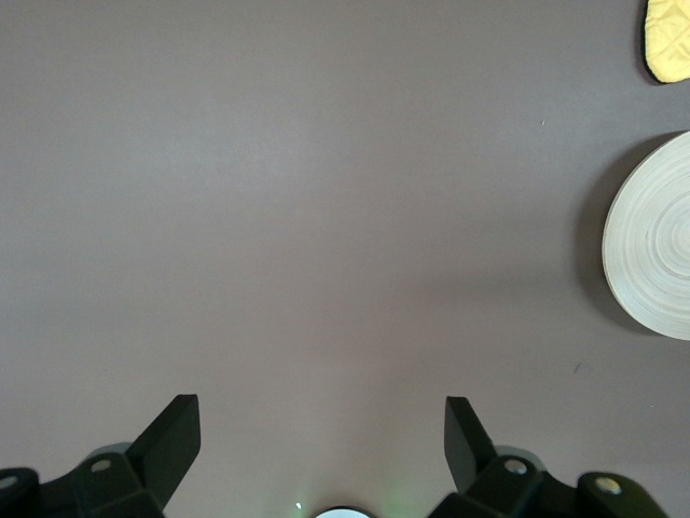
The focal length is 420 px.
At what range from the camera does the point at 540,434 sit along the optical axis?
0.674 meters

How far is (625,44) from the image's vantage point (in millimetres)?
558

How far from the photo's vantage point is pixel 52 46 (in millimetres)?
590

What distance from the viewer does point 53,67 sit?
0.596 meters

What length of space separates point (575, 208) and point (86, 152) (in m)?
0.724

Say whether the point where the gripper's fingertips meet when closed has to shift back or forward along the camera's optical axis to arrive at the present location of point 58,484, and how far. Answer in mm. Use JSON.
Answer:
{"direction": "back", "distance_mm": 58}

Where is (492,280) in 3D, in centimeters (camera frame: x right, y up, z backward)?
(21.6, -2.4, -62.8)

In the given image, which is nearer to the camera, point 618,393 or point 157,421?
point 157,421

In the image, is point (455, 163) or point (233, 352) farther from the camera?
point (233, 352)

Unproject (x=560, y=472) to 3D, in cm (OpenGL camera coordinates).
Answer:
(35.0, -34.4, -68.5)

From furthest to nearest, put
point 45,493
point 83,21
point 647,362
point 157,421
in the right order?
point 647,362, point 83,21, point 157,421, point 45,493

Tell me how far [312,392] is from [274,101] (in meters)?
0.448

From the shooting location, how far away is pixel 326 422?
0.686m

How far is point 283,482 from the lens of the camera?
712 mm

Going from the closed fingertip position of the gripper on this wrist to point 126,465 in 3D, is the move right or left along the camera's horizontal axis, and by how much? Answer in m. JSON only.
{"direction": "left", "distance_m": 0.046}

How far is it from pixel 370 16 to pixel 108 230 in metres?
0.496

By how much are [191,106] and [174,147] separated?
0.211 ft

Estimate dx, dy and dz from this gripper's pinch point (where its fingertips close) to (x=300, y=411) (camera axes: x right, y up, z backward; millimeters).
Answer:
(-69, -180, -520)

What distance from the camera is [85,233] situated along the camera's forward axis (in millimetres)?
641

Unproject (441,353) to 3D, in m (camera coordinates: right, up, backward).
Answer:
(0.146, -0.140, -0.654)

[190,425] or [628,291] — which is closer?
[190,425]

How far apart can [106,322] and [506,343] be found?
0.636 m

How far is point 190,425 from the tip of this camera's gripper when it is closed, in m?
0.049

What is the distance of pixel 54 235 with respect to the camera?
644mm

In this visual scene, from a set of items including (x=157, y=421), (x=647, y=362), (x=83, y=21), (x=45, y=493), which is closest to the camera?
(x=45, y=493)

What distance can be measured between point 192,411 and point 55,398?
73.0cm

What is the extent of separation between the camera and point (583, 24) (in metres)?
0.555
